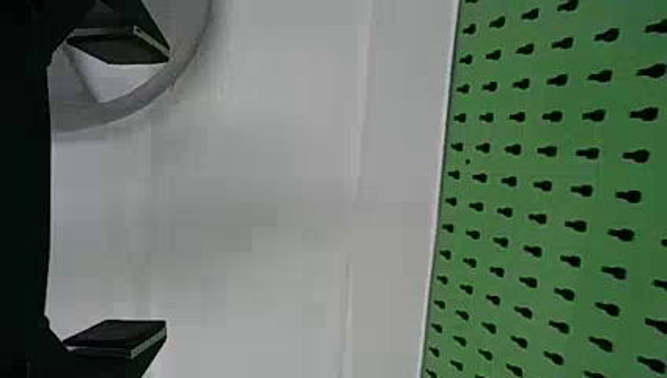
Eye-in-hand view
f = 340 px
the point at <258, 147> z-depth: 40.6 cm
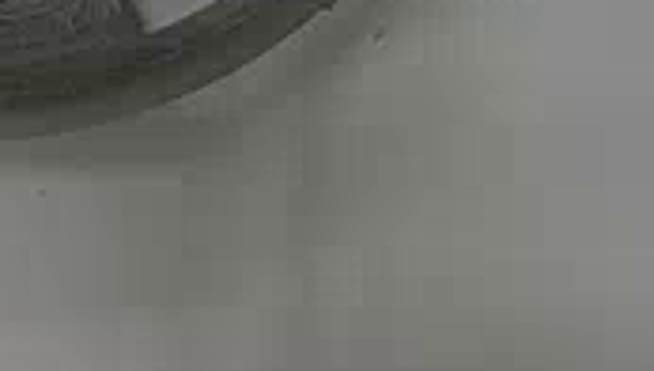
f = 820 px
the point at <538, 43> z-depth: 26.4 cm
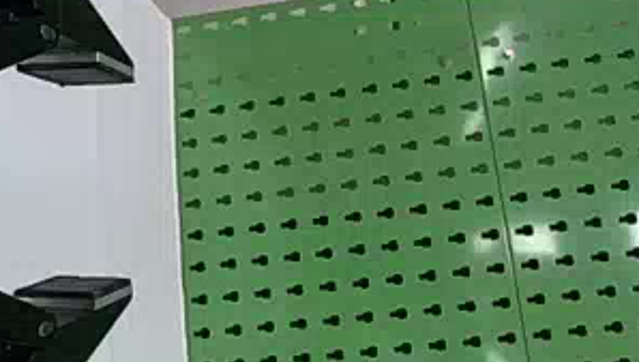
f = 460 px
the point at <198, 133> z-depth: 75.5 cm
